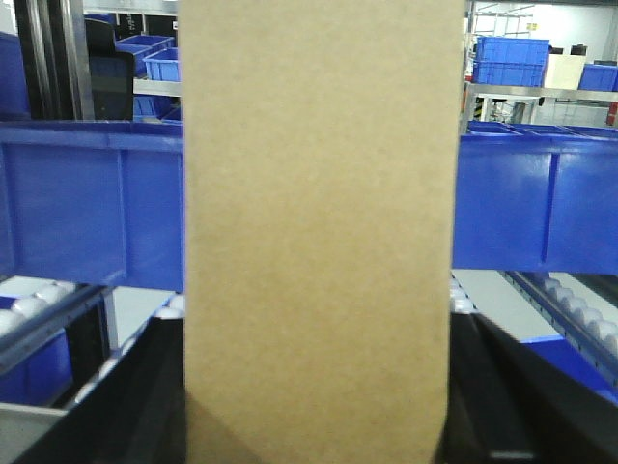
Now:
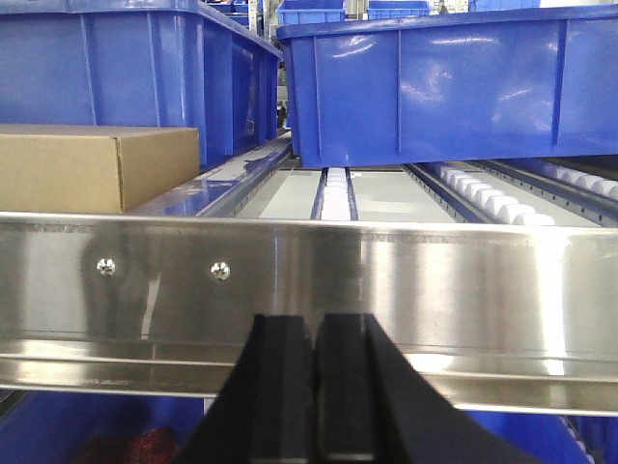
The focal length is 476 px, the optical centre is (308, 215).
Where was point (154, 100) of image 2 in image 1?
hidden
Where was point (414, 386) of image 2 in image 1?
on the gripper
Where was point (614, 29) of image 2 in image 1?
[603, 160]
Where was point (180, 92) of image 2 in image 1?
hidden
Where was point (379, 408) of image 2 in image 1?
on the gripper
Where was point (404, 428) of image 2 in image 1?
on the gripper
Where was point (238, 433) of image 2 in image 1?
on the gripper
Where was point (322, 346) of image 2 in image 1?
on the gripper
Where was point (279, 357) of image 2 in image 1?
on the gripper
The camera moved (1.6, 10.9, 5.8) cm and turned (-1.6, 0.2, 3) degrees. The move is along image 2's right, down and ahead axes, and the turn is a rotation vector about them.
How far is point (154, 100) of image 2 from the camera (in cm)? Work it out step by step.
Same point in image 1: hidden, so can't triangulate
Depth by eye ≈ 48.7 cm
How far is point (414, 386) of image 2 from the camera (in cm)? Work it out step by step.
Same point in image 1: it moves with the camera, so can't triangulate
Depth by eye ≈ 8.7 cm
